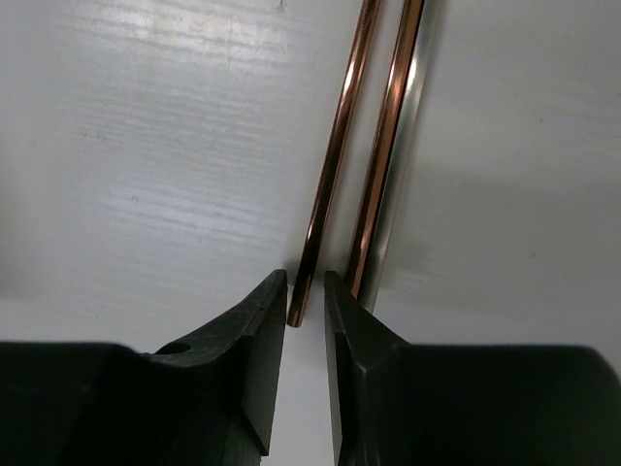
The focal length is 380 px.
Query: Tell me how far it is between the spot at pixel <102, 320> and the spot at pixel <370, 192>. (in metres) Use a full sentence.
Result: A string stretched from the spot at pixel <102, 320> to the spot at pixel <370, 192> would measure 0.14 m.
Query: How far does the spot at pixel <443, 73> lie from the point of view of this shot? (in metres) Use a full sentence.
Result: From where the picture was taken, the spot at pixel <443, 73> is about 0.12 m away.
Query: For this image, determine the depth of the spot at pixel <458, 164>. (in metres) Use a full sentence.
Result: The distance between the lens and the spot at pixel <458, 164> is 0.13 m.
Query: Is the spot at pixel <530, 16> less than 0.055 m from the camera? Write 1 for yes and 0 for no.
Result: 0
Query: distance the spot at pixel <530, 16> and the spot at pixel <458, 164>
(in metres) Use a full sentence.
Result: The direct distance between the spot at pixel <530, 16> and the spot at pixel <458, 164> works out to 0.05 m.
